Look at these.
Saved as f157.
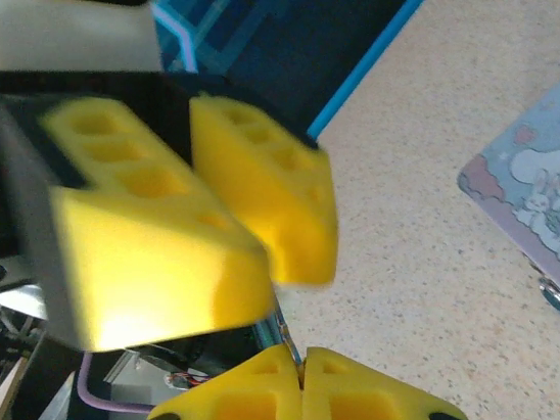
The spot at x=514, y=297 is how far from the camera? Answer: Looks like 273 mm.
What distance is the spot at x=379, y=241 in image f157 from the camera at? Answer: Roughly 416 mm from the viewpoint.
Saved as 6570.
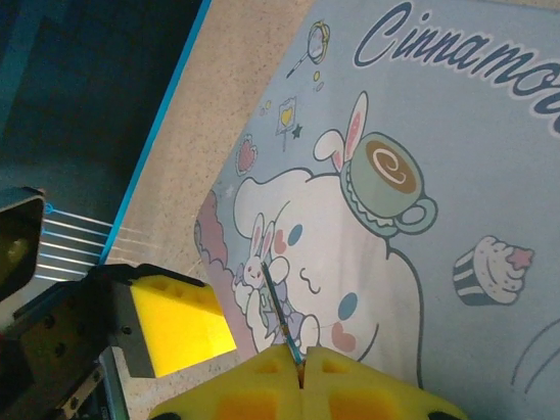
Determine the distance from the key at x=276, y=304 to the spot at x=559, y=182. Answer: That's roughly 86 mm.
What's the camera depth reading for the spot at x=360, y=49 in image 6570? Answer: 133 mm or so.
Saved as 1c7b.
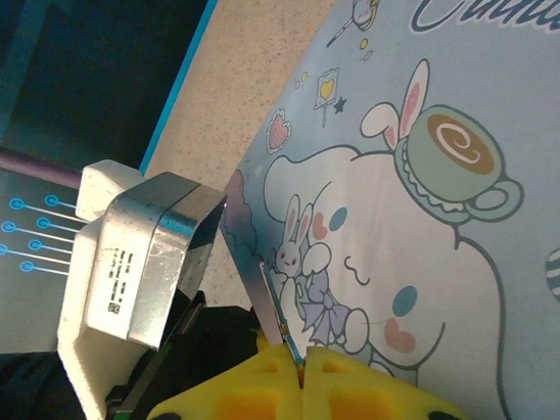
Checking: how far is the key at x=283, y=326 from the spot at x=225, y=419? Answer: The distance is about 54 mm.
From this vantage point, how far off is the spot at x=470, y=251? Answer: 83 mm.
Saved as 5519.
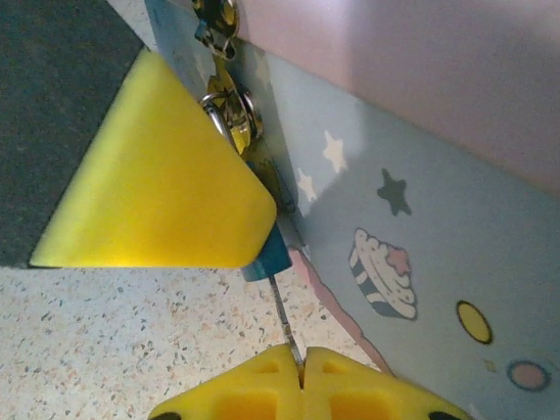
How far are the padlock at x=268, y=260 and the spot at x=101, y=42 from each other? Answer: I'd say 50 mm.
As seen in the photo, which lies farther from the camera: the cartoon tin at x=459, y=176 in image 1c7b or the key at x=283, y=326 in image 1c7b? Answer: The key is the more distant one.
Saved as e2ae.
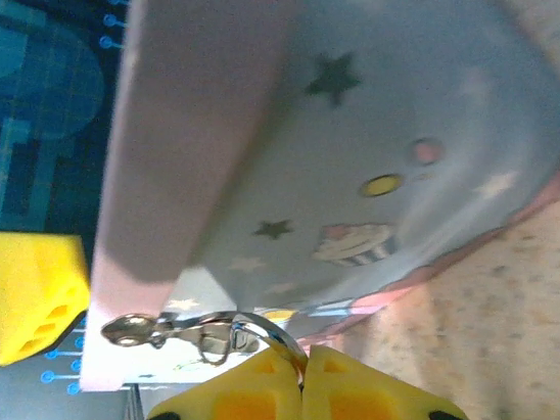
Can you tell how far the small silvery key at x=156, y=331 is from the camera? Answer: 112 mm from the camera.
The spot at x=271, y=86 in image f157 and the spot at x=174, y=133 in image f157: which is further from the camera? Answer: The spot at x=271, y=86 in image f157, it's more distant.
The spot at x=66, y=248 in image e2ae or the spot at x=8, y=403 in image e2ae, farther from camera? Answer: Farther: the spot at x=8, y=403 in image e2ae
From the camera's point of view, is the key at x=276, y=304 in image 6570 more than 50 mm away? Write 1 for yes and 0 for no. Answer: 1
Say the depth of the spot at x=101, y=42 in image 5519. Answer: Around 58 mm.
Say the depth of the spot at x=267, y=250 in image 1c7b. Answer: Roughly 143 mm from the viewpoint.
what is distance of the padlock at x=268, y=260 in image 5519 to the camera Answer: The depth is 86 mm.
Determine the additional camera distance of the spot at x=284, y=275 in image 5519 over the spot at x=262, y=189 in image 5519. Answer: Depth difference is 92 mm.
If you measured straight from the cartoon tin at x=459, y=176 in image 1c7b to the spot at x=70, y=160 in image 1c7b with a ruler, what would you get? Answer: roughly 622 mm
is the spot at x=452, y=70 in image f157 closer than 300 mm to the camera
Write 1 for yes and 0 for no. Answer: 0
